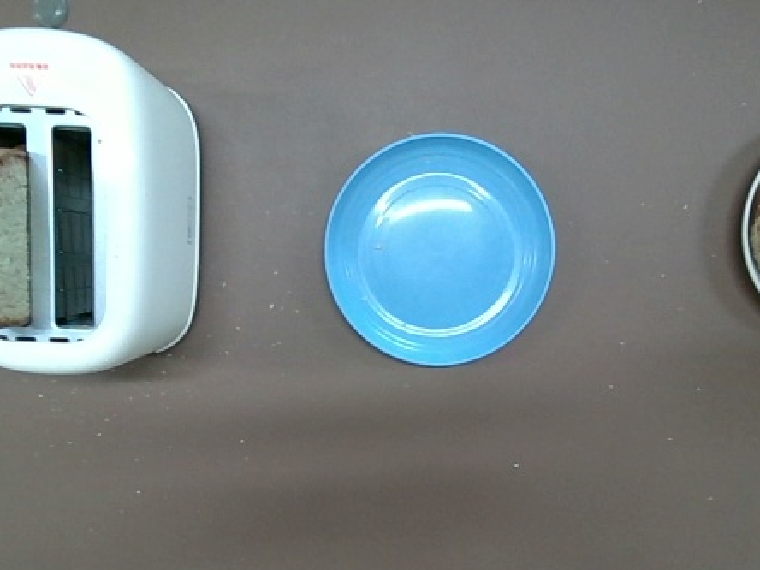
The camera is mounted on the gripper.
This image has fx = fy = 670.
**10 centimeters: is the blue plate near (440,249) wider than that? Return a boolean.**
True

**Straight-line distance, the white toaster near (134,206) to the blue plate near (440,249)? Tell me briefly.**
Close to 26.7 centimeters.

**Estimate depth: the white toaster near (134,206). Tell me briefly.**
Estimated at 43.1 centimeters.

